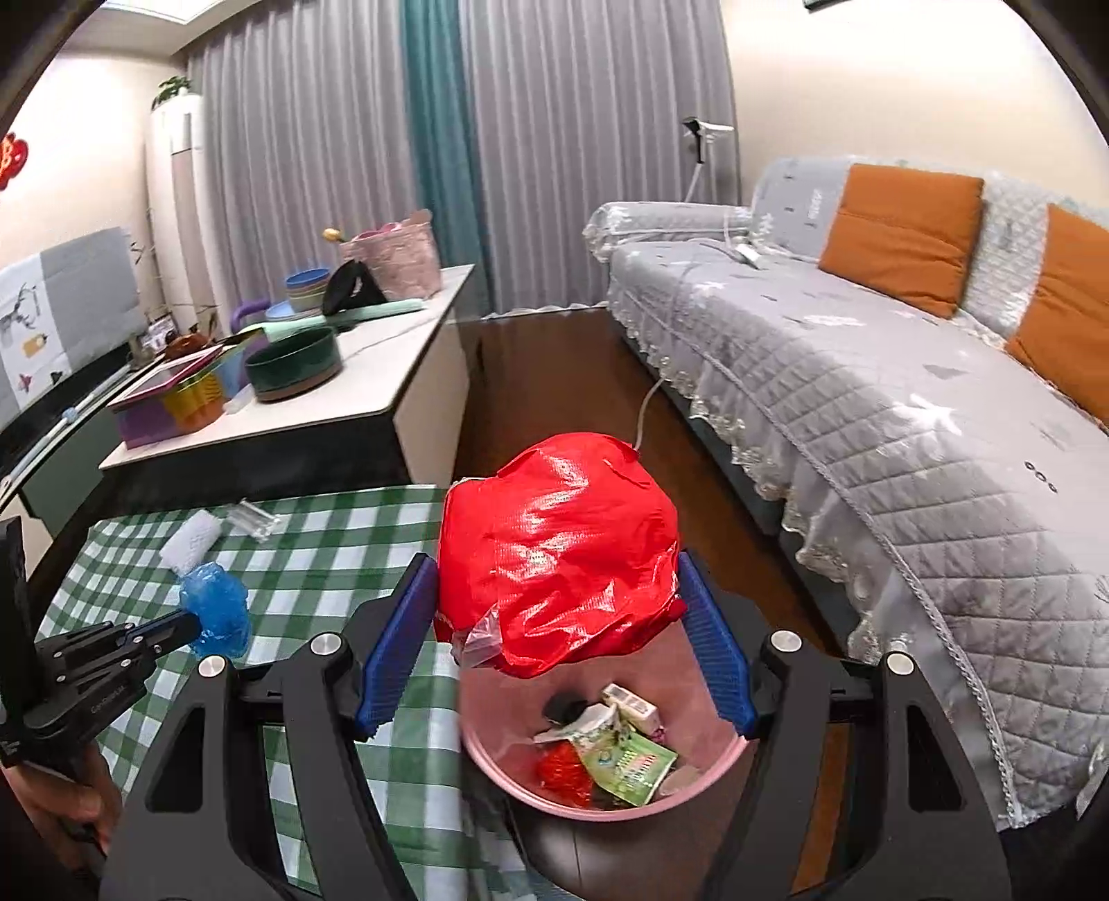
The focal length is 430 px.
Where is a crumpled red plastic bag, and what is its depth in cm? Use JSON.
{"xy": [562, 548], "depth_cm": 10.5}
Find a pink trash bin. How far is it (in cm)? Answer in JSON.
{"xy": [687, 794], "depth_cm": 20.2}
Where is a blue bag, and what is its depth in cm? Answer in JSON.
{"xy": [219, 610], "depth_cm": 18.0}
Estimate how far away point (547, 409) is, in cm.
127.2
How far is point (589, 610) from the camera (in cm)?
9.9
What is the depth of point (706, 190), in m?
1.78
